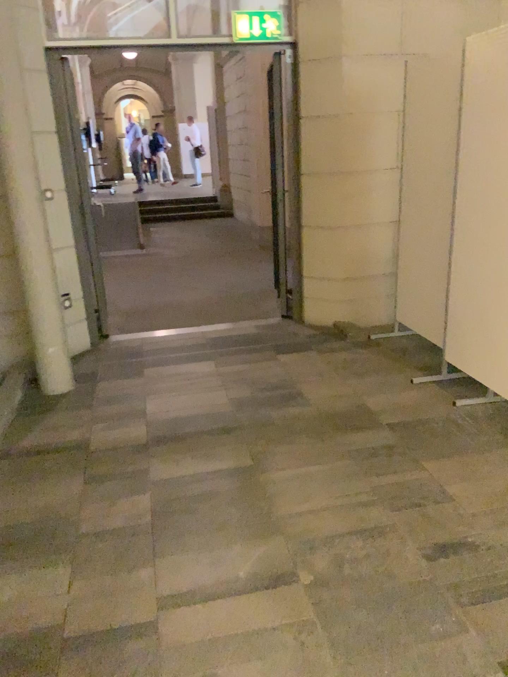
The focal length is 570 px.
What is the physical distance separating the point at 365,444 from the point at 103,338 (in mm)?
2569

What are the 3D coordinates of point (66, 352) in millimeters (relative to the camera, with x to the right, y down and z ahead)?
(-1231, 136, 3732)

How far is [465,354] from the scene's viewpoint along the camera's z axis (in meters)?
3.26

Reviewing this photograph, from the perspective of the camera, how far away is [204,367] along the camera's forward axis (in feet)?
12.9

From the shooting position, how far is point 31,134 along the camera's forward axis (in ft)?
12.1

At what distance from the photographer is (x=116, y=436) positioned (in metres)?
3.05

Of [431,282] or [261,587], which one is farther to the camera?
[431,282]

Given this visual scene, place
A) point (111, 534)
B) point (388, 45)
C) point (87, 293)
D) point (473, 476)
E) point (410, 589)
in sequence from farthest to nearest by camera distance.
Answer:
point (87, 293), point (388, 45), point (473, 476), point (111, 534), point (410, 589)

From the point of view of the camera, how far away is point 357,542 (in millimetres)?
2154

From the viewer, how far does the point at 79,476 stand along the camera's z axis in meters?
2.69

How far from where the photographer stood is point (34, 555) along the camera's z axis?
2178 millimetres

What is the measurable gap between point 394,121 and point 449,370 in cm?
189

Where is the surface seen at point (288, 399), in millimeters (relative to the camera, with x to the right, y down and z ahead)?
(213, 409, 3391)

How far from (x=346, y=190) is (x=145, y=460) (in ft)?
8.53

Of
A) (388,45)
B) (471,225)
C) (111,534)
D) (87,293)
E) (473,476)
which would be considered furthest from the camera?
(87,293)

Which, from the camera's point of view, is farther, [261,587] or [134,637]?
[261,587]

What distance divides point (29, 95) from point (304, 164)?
1980mm

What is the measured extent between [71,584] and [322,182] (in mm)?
3272

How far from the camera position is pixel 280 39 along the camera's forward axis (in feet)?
13.8

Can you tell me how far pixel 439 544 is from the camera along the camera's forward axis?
6.93 ft

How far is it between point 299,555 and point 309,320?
9.02ft

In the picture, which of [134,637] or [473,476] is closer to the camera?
[134,637]

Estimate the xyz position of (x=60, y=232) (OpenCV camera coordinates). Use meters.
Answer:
(-1.39, -0.71, 4.09)
